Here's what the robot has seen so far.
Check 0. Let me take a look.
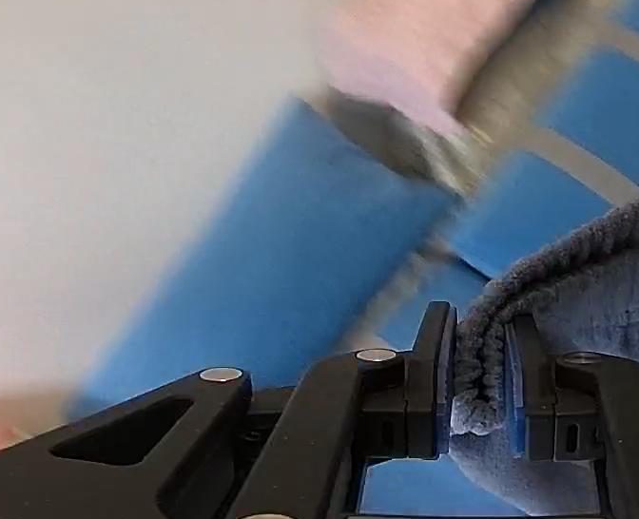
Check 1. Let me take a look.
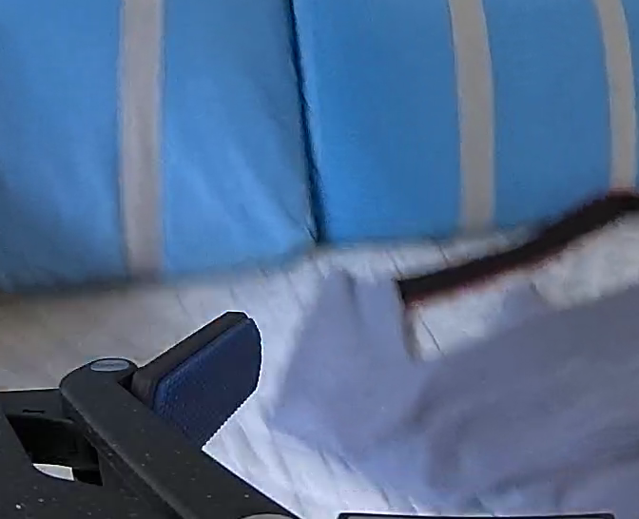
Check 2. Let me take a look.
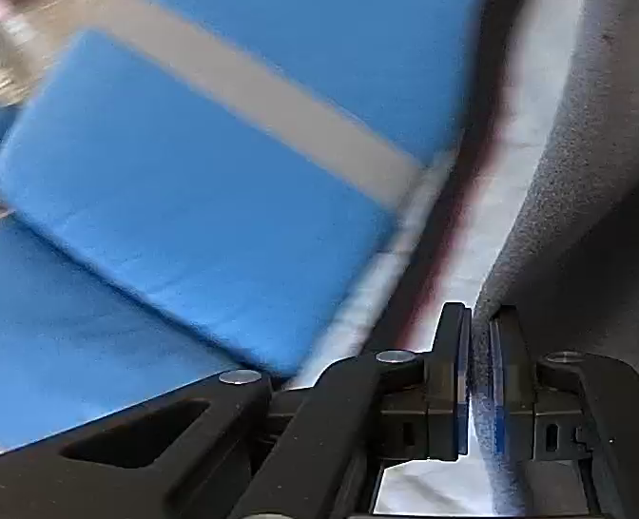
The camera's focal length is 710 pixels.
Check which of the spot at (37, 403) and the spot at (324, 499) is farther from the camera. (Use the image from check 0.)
the spot at (37, 403)
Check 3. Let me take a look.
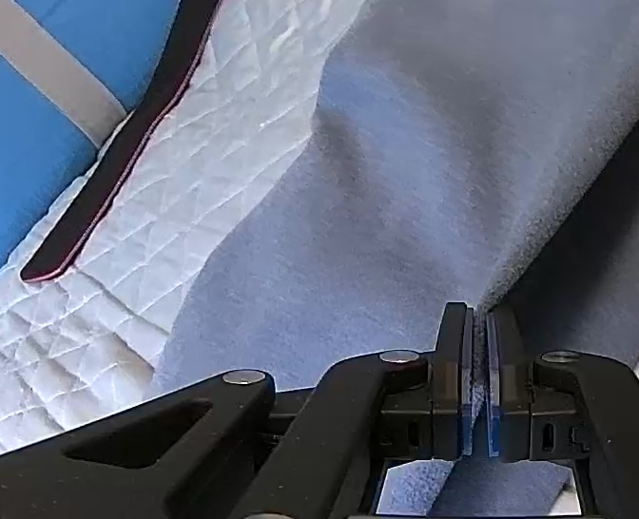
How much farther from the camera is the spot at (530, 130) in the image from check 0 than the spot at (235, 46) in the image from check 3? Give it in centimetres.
41.7 centimetres
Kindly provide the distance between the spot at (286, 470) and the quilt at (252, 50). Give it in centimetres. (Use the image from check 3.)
49.5 centimetres
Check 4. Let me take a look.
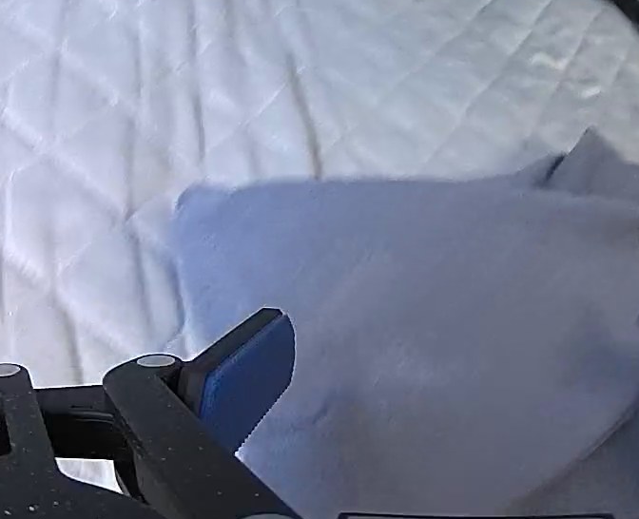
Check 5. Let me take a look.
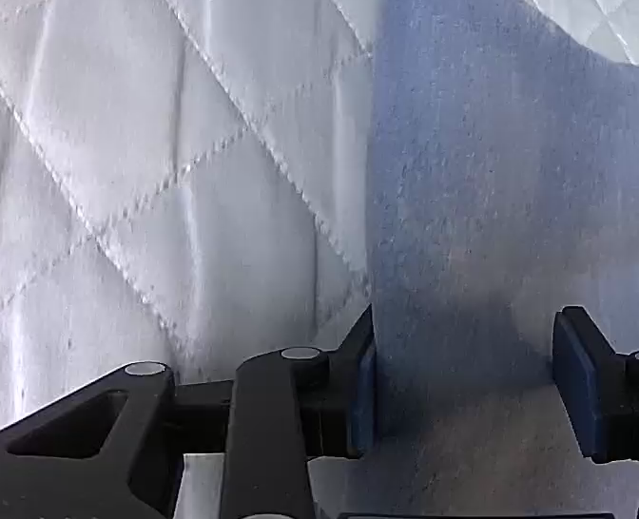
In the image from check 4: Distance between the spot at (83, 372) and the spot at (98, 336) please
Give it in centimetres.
1.6 centimetres
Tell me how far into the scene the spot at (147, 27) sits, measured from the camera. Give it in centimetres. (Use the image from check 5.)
14.0 centimetres
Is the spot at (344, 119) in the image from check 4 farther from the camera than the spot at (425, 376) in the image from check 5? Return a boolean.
true
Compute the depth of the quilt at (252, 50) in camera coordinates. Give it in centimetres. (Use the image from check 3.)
53.6 centimetres
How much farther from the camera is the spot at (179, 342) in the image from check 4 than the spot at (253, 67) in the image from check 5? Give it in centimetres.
9.4 centimetres
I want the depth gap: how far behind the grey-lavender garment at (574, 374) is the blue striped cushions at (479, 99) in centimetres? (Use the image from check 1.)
19.0 centimetres
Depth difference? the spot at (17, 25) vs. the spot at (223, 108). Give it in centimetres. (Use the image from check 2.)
9.0 centimetres
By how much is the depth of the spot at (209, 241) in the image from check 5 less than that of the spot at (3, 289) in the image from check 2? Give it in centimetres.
43.9 centimetres
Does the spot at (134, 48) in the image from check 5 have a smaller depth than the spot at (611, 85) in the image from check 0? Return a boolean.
true
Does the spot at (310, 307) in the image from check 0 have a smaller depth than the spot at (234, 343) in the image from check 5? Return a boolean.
false
